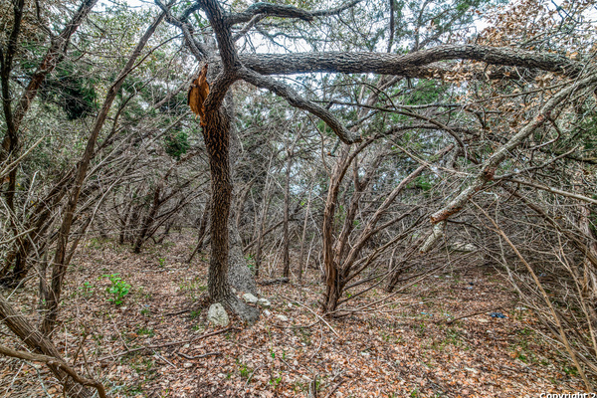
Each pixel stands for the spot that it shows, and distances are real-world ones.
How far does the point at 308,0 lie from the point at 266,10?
303cm

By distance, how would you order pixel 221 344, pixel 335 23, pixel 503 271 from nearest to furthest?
pixel 221 344
pixel 335 23
pixel 503 271

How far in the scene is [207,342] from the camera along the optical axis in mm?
3687

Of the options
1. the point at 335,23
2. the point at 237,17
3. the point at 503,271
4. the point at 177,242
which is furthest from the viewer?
the point at 177,242

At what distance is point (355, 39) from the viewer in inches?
209

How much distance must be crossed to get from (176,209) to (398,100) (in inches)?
257

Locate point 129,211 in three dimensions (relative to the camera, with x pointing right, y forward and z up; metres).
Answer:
(-5.04, 7.88, -0.37)

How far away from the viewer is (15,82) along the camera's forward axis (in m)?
3.73

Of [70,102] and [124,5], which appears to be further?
[70,102]

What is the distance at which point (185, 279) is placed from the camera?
617cm

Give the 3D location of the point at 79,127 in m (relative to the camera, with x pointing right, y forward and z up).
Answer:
(-4.20, 5.06, 1.36)

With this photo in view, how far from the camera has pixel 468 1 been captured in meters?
4.90

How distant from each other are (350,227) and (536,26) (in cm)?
356

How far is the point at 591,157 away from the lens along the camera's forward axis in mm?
3398

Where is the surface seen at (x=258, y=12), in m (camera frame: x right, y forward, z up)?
(-0.40, 2.64, 1.85)

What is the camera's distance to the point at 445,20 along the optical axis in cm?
516

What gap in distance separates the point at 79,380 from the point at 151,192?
650cm

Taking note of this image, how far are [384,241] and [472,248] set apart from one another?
4.13 meters

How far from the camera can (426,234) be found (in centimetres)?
382

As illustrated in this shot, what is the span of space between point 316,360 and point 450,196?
2745 mm

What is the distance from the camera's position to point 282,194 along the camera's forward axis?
8032 millimetres

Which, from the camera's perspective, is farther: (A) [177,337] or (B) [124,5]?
(A) [177,337]

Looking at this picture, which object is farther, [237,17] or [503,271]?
[503,271]
